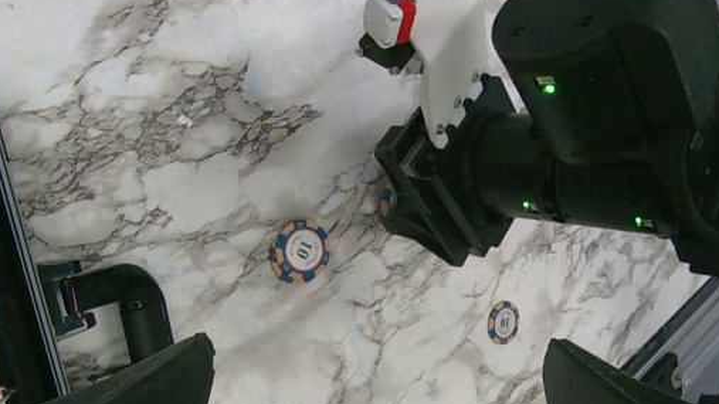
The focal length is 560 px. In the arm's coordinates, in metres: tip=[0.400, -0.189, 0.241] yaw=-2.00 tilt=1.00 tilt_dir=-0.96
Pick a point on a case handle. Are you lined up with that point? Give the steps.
Case handle: at (128, 308)
Going straight down, the gripper lands at: (163, 300)
Gap right in the picture ≈ -0.019 m
Gap up in the picture ≈ -0.003 m
Picture right, in the arm's axes = (cos(yaw), sin(yaw)) = (cos(-2.00), sin(-2.00)) = (-0.416, -0.909)
Picture up, in the arm's axes = (-sin(yaw), cos(yaw)) = (0.909, -0.416)
Move = gap right × picture right + gap up × picture up = -0.019 × (-0.416, -0.909) + (-0.003) × (0.909, -0.416) = (0.005, 0.019) m
Target = tip + move = (0.400, -0.189) + (0.005, 0.019) = (0.405, -0.170) m
Distance to move = √(0.005² + 0.019²) = 0.01965 m
Lined up (within 0.02 m)? 0.01965 < 0.02, so yes
